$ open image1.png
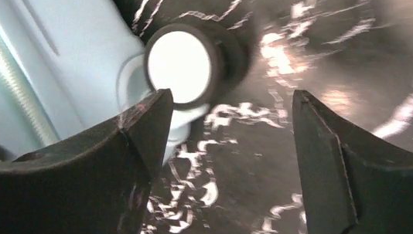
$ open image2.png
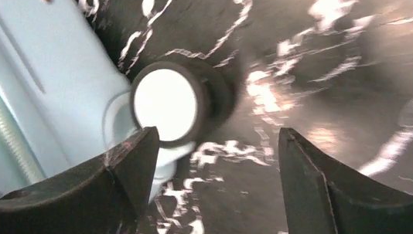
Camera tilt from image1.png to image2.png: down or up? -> up
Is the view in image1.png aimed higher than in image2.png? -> no
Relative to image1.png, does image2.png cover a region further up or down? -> up
